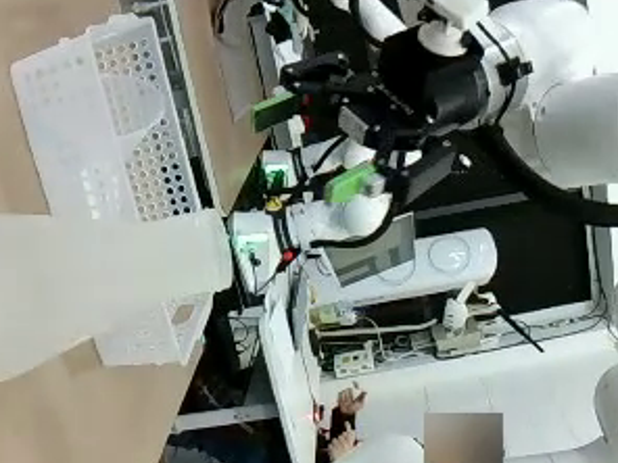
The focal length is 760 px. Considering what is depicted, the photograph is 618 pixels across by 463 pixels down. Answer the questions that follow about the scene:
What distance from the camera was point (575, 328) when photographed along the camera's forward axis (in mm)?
4974

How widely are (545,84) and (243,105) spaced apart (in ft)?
6.023

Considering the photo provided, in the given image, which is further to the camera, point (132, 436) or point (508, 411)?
point (508, 411)

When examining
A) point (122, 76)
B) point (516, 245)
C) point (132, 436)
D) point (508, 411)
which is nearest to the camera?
point (132, 436)

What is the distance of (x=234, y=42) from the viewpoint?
2417 millimetres

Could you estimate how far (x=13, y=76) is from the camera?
0.553 metres

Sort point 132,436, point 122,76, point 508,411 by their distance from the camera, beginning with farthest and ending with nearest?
point 508,411
point 122,76
point 132,436

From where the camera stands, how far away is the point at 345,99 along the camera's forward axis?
56.7cm

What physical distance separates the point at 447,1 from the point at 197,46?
1453 mm

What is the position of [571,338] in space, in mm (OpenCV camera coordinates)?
(1767, 717, 4853)

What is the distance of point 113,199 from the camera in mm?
576

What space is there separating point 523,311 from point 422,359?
826 millimetres

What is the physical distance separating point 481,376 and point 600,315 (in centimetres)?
107.9

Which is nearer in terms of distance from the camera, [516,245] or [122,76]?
[122,76]

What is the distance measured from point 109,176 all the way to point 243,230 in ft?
4.565

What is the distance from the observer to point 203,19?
79.54 inches

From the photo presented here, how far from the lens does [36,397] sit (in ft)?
1.642

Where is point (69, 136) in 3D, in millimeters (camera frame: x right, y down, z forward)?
(-185, -75, 564)

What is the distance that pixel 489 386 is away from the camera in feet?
14.977

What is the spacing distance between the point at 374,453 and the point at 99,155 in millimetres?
528

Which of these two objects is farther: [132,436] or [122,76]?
[122,76]

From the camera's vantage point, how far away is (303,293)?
104.62 inches

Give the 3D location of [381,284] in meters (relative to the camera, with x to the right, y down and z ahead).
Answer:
(0.336, 0.249, 3.524)
